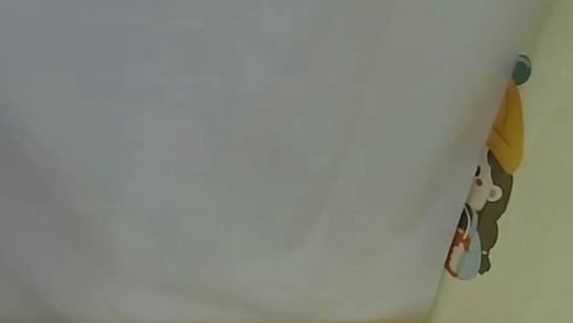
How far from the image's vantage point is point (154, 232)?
684mm

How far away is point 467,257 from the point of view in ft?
2.864

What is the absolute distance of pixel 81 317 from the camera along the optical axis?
0.675 meters

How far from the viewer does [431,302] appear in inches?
36.85

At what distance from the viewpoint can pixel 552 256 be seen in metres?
0.716

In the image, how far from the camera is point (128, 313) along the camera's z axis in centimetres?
70.7

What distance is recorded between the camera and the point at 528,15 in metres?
0.790

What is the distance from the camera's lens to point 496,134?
829 mm
